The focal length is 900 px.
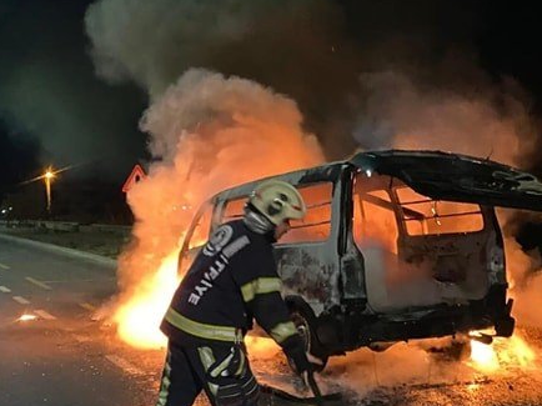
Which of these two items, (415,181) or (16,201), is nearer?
(415,181)

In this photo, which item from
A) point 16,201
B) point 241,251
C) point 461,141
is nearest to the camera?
point 241,251

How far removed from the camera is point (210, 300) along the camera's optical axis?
459cm

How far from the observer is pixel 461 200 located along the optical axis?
6.36m

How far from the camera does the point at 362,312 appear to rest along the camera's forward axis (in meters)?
6.75

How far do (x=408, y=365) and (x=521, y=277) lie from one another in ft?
10.8

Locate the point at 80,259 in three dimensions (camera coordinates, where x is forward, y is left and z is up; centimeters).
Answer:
(2551, 526, -159)

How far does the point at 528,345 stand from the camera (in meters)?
8.55

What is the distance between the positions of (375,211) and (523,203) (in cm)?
128

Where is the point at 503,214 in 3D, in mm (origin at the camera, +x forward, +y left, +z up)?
(11602, -3053, -142)

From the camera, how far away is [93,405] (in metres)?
6.96

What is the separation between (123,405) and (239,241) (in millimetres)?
2857

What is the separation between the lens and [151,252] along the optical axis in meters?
13.4

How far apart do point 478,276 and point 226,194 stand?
9.15 feet

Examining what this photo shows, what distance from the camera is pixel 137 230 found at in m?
14.1

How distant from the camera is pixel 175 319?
4705 mm

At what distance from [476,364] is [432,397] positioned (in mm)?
1225

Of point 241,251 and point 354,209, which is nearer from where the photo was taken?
point 241,251

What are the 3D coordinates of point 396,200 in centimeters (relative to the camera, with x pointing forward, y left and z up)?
(746, -105, 2)

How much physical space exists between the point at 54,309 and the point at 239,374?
31.2 feet

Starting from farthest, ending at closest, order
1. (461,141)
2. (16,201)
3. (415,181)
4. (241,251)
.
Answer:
(16,201)
(461,141)
(415,181)
(241,251)

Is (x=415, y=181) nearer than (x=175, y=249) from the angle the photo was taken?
Yes

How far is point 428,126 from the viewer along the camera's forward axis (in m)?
12.5
